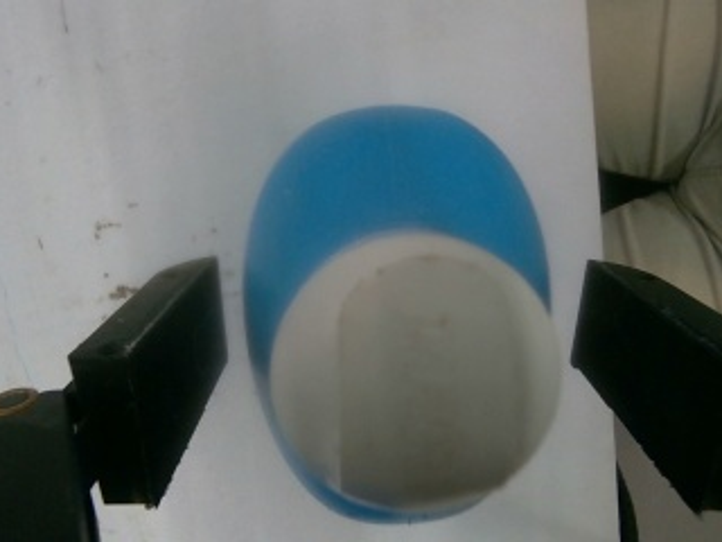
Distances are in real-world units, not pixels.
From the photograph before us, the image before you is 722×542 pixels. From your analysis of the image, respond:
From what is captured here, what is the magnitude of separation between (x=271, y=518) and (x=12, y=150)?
0.23 metres

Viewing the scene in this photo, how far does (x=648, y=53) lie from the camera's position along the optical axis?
340 millimetres

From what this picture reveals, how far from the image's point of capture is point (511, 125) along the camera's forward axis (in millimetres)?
231

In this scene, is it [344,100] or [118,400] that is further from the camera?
[344,100]

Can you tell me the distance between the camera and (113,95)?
0.23m

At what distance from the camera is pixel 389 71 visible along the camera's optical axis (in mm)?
227

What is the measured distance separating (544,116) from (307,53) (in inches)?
4.50

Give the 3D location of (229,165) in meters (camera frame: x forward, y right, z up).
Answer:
(0.234, -0.063, 0.050)

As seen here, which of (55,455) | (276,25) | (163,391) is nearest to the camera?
(55,455)

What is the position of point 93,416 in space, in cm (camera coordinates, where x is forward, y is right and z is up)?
(7.0, -3.9, -2.1)

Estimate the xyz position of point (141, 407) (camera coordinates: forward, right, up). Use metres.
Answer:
(0.071, -0.032, -0.020)

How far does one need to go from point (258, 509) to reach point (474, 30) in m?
0.27

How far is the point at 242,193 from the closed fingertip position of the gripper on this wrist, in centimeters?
14.5

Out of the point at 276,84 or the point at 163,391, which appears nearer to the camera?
the point at 163,391

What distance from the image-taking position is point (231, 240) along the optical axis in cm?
24.0

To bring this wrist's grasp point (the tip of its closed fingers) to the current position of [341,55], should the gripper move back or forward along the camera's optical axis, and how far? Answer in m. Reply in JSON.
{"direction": "forward", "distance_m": 0.112}

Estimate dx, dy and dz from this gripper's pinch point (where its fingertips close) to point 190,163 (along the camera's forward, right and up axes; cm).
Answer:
(12.0, -8.9, 5.9)

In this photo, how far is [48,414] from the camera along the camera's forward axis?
0.211 feet

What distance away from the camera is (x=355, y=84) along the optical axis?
0.747 ft

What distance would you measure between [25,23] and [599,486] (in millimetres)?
367

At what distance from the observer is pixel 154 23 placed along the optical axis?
223 millimetres

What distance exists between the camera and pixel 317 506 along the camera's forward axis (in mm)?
264

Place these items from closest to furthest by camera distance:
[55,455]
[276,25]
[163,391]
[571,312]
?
[55,455], [163,391], [276,25], [571,312]

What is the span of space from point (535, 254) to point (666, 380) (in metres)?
0.16

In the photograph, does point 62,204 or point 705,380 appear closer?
point 705,380

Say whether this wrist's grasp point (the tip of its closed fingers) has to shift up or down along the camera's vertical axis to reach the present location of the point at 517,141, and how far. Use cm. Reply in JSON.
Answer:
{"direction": "up", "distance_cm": 6.9}

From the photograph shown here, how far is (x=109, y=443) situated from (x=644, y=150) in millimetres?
426
